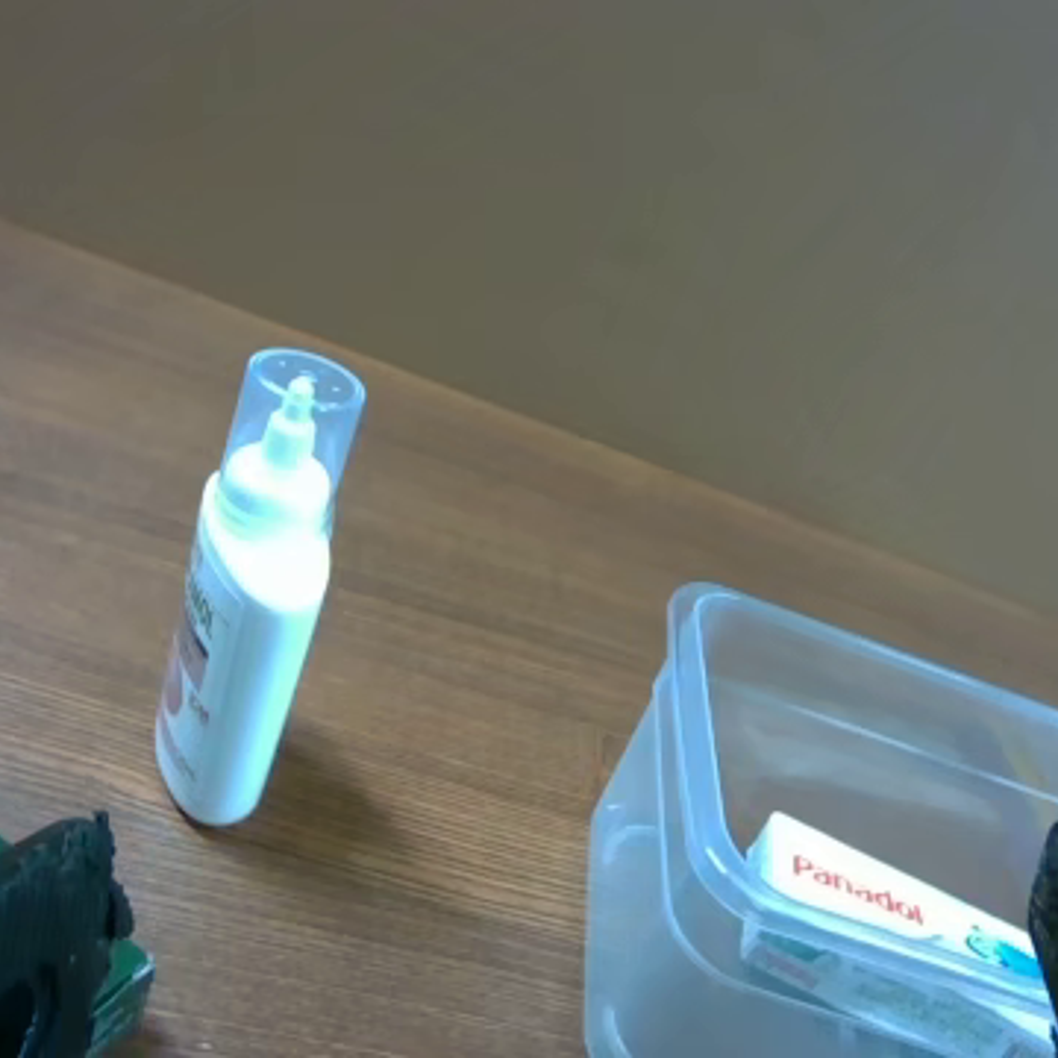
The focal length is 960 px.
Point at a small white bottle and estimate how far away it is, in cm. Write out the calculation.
Location: (263, 539)
Edge pixels: (189, 574), (321, 601)
Size in the image = sqrt((321 - 189)**2 + (601 - 574)**2) = 135 px
True size ~ 3.5 cm
Distance from the camera = focal length * true size / size in the image = 960 * 3.5 / 135 = 24.9 cm
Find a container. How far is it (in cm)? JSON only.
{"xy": [803, 721], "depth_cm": 34.2}
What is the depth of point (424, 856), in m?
0.307
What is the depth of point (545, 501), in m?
0.536
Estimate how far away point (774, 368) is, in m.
0.600
